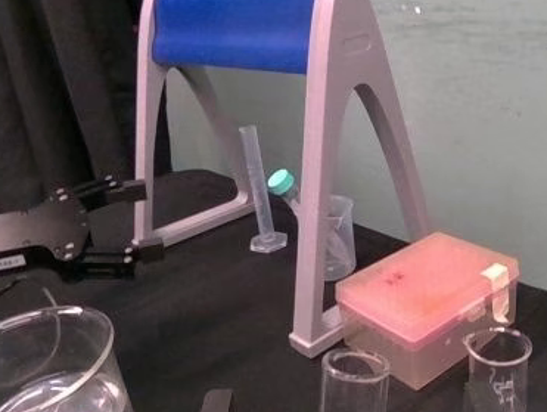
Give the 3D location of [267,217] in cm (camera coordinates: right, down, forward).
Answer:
(-0.5, 1.3, 63.2)

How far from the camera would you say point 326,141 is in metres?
0.41

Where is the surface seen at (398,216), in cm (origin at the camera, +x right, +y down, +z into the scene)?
(21.3, 1.7, 97.5)

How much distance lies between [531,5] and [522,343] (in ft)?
1.57

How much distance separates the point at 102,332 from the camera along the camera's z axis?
1.025 feet

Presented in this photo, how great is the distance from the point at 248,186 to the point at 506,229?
1.258ft

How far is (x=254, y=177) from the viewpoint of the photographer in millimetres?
615

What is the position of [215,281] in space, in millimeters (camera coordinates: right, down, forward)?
(-56, 75, 584)

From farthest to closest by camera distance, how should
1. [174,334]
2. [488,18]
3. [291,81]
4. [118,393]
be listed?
[291,81] > [488,18] > [174,334] > [118,393]

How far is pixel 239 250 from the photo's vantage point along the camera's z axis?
0.64m

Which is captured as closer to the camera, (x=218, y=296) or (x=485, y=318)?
(x=485, y=318)

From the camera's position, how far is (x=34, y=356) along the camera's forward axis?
0.34 meters

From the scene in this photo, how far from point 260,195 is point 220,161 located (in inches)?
35.27

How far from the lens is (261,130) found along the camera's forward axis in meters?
1.25

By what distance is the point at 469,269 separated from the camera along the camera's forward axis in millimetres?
423

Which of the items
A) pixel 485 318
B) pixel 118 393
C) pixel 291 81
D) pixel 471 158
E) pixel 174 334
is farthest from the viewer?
pixel 291 81

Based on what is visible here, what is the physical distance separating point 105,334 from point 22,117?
951 mm

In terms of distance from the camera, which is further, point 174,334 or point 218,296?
point 218,296

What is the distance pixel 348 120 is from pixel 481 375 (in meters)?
0.70

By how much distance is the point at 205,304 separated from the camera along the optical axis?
1.789 ft

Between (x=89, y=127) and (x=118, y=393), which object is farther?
(x=89, y=127)

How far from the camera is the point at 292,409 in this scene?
39.9 cm

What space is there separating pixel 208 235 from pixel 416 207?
28.1 centimetres
